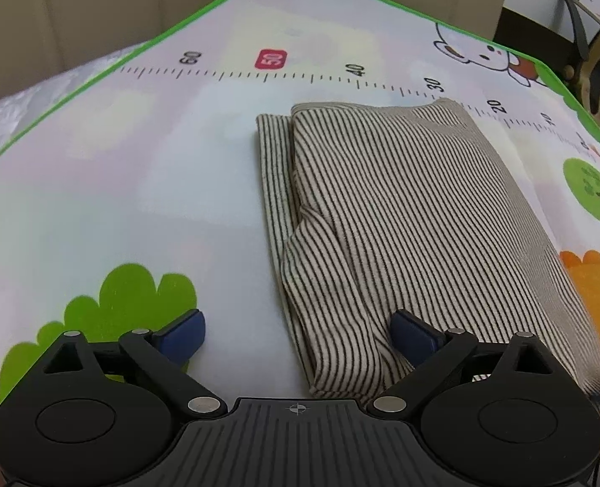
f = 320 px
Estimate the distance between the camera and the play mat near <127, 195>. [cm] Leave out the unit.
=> 20.1
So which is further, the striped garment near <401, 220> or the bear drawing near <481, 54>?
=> bear drawing
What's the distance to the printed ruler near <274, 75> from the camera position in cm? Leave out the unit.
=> 30.6
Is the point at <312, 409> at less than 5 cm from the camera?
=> Nope.
